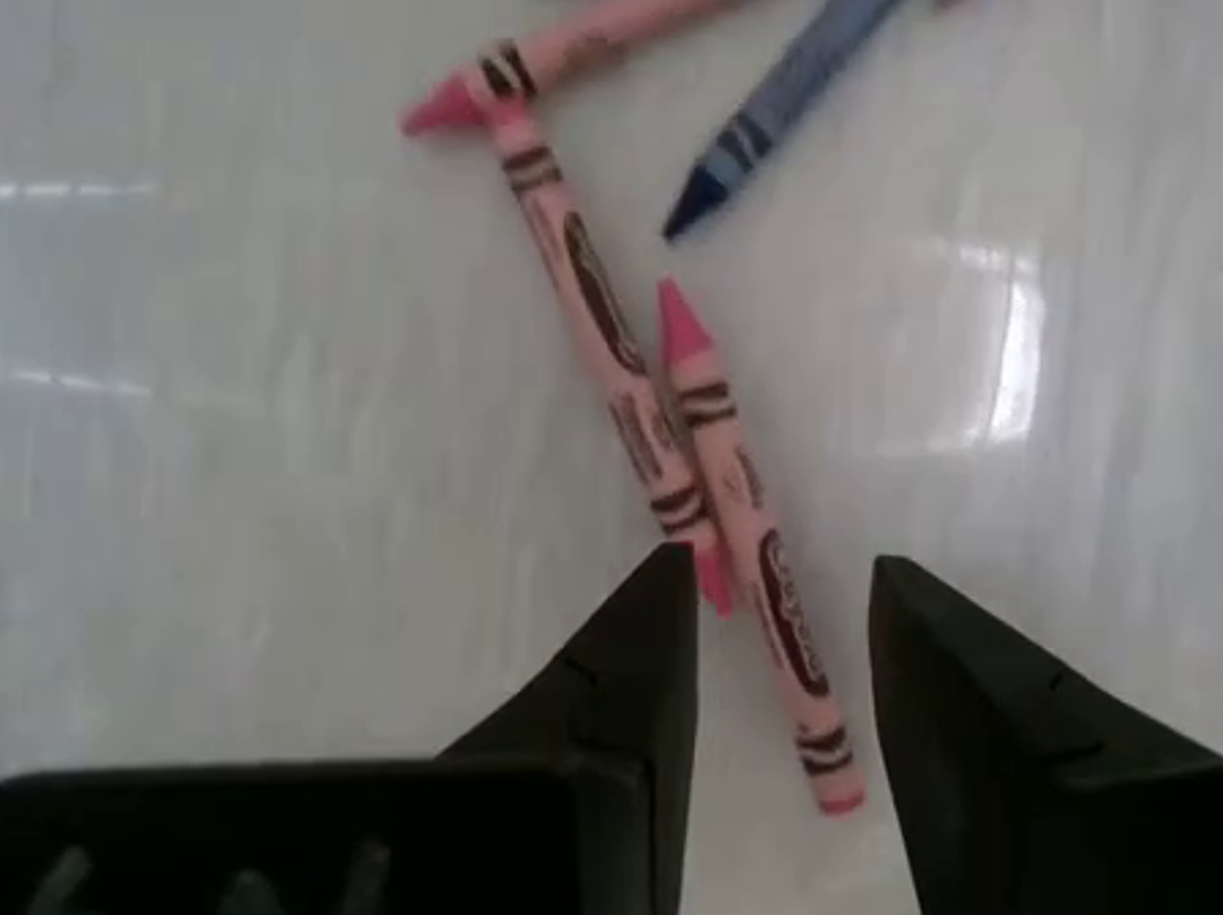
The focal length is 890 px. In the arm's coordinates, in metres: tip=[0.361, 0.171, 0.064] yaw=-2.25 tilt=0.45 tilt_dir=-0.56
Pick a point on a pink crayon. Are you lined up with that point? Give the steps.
Pink crayon: pixel (750, 543)
Where the gripper would land: (778, 578)
Offset right in the picture ≈ -0.004 m
Offset up in the picture ≈ 0.005 m
Picture right, in the arm's axes = (cos(yaw), sin(yaw)) = (cos(-2.25), sin(-2.25)) = (-0.628, -0.778)
Picture up, in the arm's axes = (-sin(yaw), cos(yaw)) = (0.778, -0.628)
Move = offset right × picture right + offset up × picture up = -0.004 × (-0.628, -0.778) + 0.005 × (0.778, -0.628) = (0.006, 0.000) m
Goal = tip + move = (0.361, 0.171) + (0.006, 0.000) = (0.367, 0.171) m
Distance to move = √(0.006² + 0.000²) = 0.006 m
Lined up (within 0.02 m)? 0.006 < 0.02, so yes
